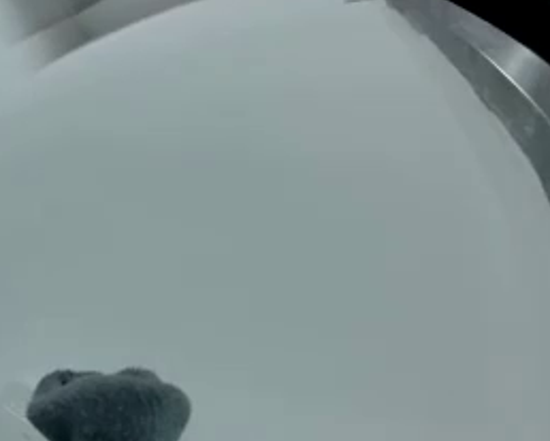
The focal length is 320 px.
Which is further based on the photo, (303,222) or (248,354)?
(303,222)

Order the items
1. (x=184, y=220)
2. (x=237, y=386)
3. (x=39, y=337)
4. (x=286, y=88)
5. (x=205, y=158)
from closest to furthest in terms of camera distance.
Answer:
(x=237, y=386)
(x=39, y=337)
(x=184, y=220)
(x=205, y=158)
(x=286, y=88)

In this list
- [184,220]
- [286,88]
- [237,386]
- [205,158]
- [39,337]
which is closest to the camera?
[237,386]

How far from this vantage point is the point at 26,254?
0.209m

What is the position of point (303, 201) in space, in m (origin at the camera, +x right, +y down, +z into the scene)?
(0.017, -0.011, 0.209)

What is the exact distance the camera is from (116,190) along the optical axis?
0.846ft

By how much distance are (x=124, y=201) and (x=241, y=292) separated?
14.1cm

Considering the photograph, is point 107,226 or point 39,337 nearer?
point 39,337

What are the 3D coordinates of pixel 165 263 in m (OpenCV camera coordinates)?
(-0.062, 0.023, 0.180)

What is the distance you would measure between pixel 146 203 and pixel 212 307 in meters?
0.119

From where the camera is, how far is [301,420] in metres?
0.109

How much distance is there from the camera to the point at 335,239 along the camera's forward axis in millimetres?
182

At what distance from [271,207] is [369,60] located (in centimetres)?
28.8

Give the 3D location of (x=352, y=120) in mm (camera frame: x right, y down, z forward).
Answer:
(64, -80, 285)

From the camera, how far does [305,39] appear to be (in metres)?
0.522

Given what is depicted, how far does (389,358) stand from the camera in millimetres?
128

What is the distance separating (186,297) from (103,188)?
0.545 ft

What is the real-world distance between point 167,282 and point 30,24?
13.203ft

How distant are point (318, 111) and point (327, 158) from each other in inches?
3.17

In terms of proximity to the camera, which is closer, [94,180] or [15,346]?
[15,346]

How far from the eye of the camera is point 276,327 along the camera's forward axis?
14.2 centimetres

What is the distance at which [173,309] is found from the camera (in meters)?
0.153

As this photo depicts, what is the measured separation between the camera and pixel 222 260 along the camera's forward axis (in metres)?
0.177
